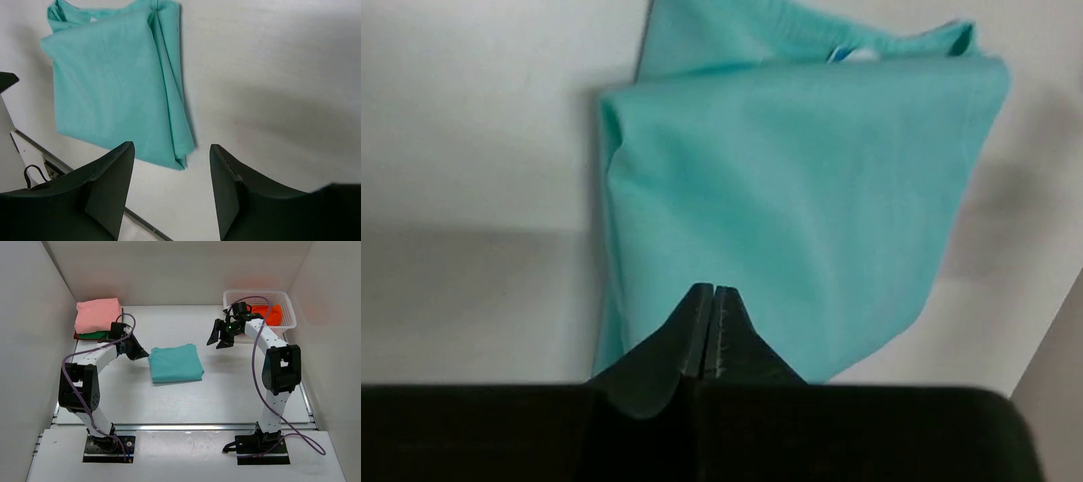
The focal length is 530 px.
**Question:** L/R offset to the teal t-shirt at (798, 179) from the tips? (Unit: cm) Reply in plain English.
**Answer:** Estimate: 3.3 centimeters to the right.

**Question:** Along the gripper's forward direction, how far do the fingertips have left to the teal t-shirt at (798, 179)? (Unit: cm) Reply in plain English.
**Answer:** I'd say 8.3 centimeters.

